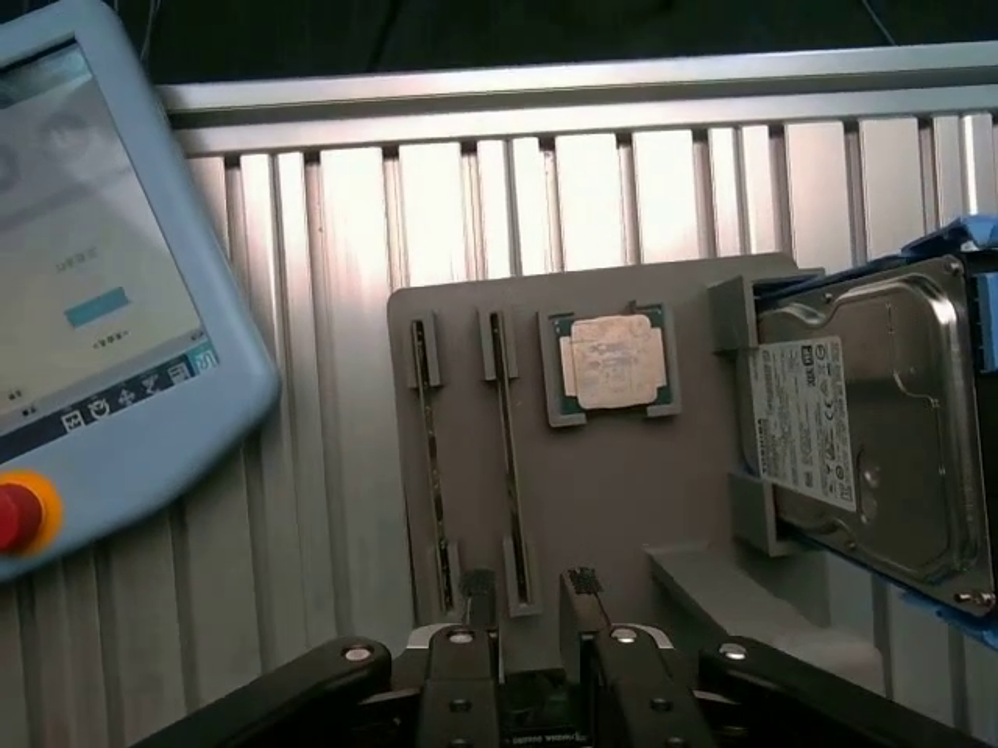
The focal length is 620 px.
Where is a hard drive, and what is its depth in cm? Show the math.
Location: (864, 382)
Edges: (865, 273), (871, 568)
Size in pixels = sqrt((871 - 865)**2 + (568 - 273)**2) = 295 px
Real size ~ 10.1 cm
Distance from the camera = focal length * real size / size in pixels = 620 * 10.1 / 295 = 21.2 cm
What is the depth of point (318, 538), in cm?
30.7
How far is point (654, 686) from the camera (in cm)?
8.9
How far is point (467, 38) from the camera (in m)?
1.079
